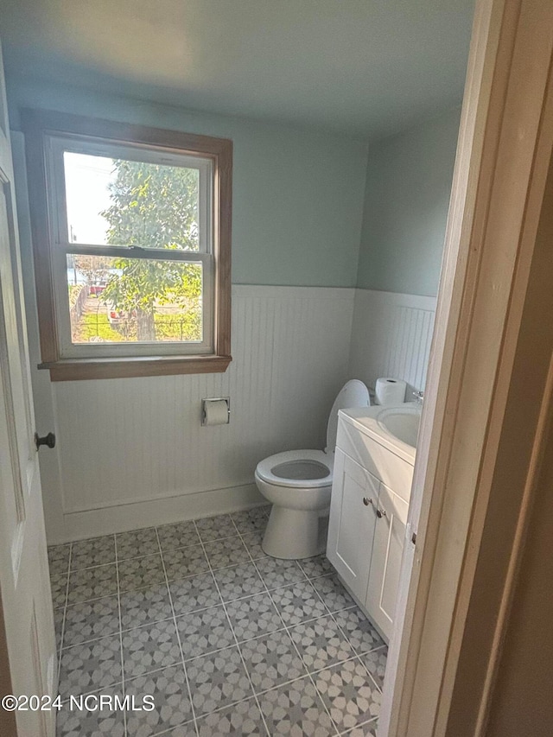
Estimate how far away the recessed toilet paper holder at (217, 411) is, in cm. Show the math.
Edge pixels: (201, 411), (230, 411)
Actual size: about 16.0 cm
Apparent size = 230 - 201 = 29 px
Focal length: about 420 px
Depth = focal length * actual size / apparent size = 420 * 16.0 / 29 = 231.7 cm
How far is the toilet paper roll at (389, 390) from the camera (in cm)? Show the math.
Edge pixels: (374, 391), (406, 391)
Actual size: about 15.6 cm
Apparent size = 406 - 374 = 32 px
Depth = focal length * actual size / apparent size = 420 * 15.6 / 32 = 204.8 cm
